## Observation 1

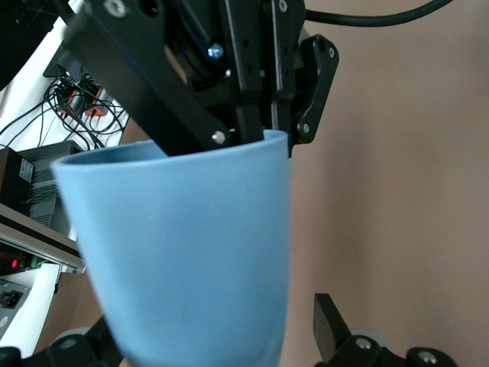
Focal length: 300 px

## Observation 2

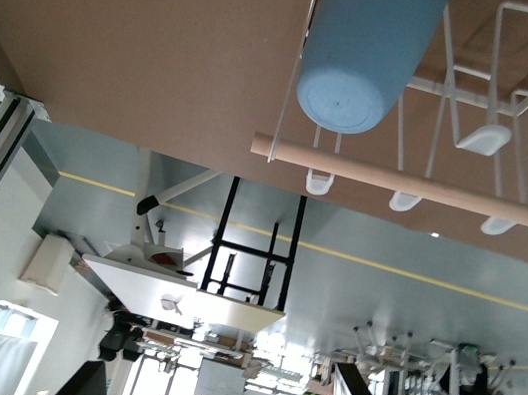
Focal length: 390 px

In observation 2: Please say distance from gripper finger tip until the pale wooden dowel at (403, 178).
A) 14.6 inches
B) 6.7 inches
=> B) 6.7 inches
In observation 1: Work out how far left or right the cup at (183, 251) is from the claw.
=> left by 0.4 inches
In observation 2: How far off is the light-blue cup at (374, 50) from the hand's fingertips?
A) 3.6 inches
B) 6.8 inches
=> B) 6.8 inches
